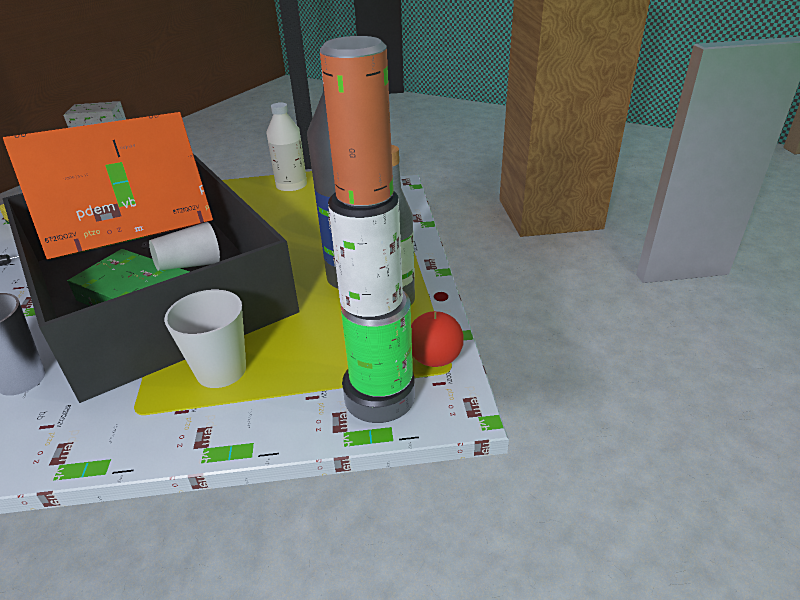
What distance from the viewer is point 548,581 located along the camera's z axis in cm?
121.9

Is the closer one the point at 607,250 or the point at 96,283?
the point at 96,283

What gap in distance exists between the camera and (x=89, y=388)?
70.5cm

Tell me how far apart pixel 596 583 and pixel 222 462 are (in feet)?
3.080

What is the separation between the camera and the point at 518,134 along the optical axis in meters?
2.234

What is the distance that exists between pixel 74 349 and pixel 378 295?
0.377 m

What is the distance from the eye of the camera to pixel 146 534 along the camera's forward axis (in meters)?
1.341

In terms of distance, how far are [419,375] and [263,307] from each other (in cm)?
24.0

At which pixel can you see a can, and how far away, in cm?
(367,256), 53.8 cm

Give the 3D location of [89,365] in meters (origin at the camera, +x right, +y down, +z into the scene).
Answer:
(-0.372, 0.078, 0.690)

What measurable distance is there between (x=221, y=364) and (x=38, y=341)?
31.6 cm

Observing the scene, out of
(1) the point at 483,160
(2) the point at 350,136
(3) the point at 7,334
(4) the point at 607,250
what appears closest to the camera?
(2) the point at 350,136

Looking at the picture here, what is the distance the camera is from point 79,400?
0.705 metres

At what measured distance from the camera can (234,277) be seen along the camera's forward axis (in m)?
0.747

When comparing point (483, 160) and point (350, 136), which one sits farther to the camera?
point (483, 160)

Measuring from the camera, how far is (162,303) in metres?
0.706

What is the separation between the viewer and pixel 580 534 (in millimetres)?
1302

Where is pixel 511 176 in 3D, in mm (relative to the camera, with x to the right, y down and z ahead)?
(461, -511, 2385)
